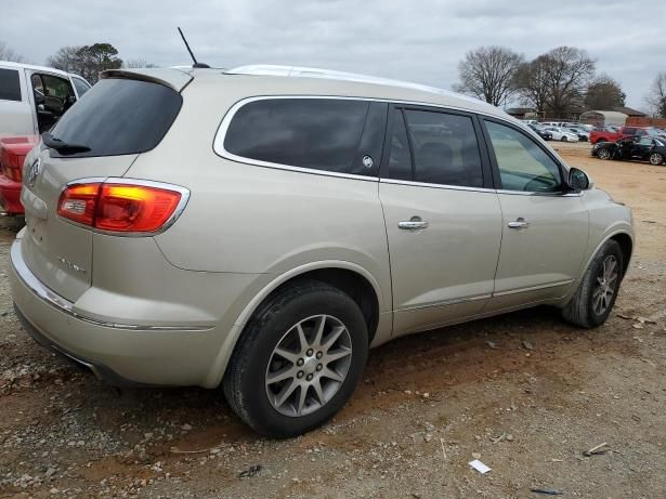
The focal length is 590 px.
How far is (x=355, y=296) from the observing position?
3170 millimetres

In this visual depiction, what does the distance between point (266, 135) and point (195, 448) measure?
5.06 feet

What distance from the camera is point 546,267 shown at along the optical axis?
13.6 feet

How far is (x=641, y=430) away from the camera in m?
3.36

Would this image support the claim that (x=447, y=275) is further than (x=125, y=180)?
Yes

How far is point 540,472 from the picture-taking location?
2879 millimetres

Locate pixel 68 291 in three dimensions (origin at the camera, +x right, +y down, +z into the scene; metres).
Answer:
(-1.14, 0.18, 2.54)

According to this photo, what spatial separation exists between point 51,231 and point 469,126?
248cm

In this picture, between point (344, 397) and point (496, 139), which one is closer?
point (344, 397)

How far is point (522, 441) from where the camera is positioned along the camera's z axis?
3.13 metres

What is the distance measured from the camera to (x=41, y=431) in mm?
2906

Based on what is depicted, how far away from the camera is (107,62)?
48.1 meters

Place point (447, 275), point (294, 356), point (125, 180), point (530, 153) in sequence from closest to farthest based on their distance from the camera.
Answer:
1. point (125, 180)
2. point (294, 356)
3. point (447, 275)
4. point (530, 153)

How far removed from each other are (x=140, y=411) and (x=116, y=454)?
37 centimetres

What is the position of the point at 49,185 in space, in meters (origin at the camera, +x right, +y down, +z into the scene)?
(-1.30, -0.29, 2.71)

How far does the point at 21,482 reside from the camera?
99.4 inches

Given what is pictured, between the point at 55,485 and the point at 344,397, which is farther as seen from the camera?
the point at 344,397

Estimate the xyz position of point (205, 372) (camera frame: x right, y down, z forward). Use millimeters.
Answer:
(-569, 549, 2630)

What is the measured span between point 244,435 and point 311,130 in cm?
158

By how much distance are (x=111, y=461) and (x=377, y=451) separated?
1261 millimetres

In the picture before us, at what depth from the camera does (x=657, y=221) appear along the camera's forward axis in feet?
36.6

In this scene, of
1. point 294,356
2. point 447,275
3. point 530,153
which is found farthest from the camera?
point 530,153

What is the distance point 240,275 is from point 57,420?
4.41 ft
